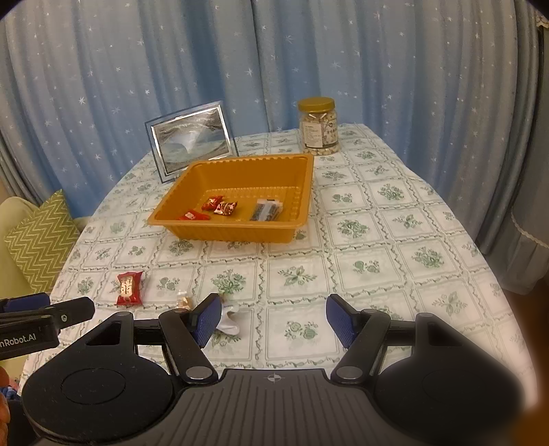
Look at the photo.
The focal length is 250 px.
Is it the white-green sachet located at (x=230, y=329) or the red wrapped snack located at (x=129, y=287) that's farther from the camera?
red wrapped snack
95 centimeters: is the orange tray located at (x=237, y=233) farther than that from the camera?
nope
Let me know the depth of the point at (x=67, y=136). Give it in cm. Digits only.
82.1
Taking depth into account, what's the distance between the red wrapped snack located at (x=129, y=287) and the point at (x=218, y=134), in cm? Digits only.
45.1
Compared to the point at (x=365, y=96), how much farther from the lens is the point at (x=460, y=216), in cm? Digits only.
38.3
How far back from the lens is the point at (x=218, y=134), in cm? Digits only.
62.4
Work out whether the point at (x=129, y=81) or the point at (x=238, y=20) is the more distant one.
point at (x=129, y=81)
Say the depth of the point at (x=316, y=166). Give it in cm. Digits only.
58.3
